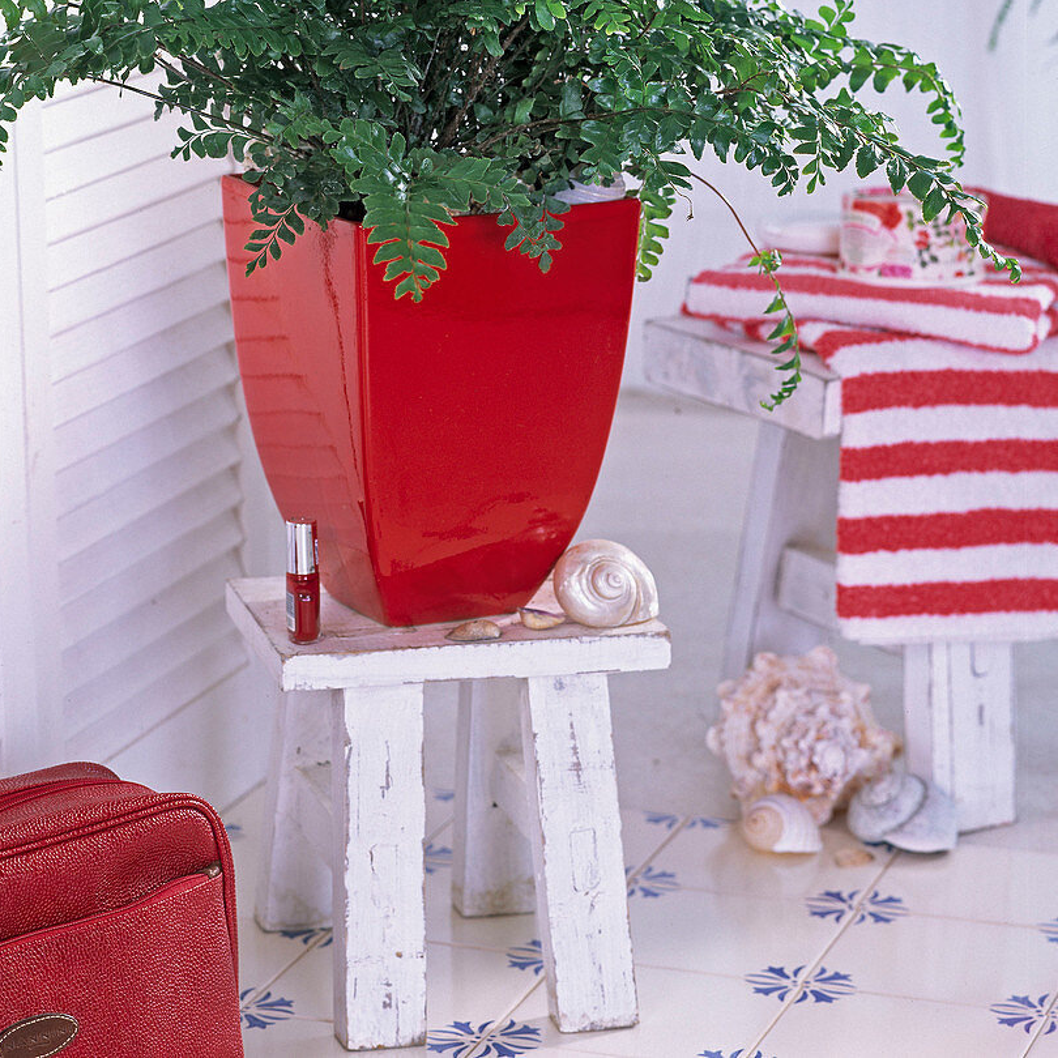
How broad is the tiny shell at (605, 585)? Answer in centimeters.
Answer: 6.0
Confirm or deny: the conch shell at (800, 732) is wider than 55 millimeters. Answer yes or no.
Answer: Yes
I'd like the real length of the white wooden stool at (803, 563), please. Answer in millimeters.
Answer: 396
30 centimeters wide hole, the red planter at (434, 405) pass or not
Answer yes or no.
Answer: Yes
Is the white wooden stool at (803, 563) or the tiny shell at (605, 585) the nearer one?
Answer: tiny shell
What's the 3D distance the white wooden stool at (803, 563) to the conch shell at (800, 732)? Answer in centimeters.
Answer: 14.5
